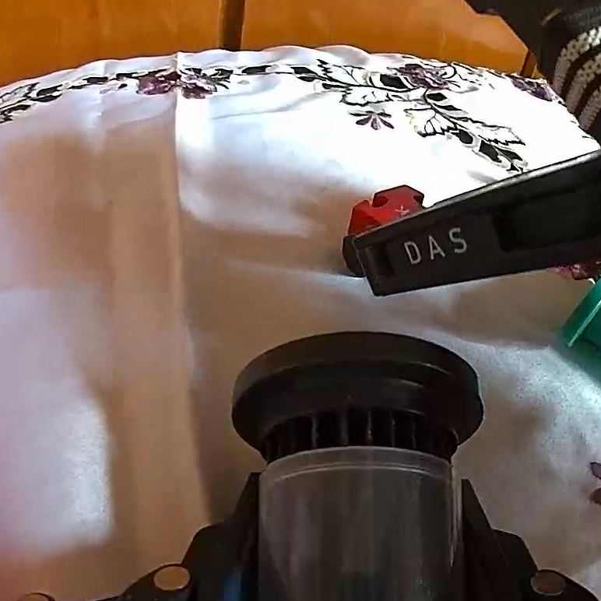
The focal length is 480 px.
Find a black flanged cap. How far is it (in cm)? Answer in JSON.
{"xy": [328, 390], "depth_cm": 9.3}
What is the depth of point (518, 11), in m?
0.075
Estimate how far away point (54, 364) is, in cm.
12.9
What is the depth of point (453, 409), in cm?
10.0
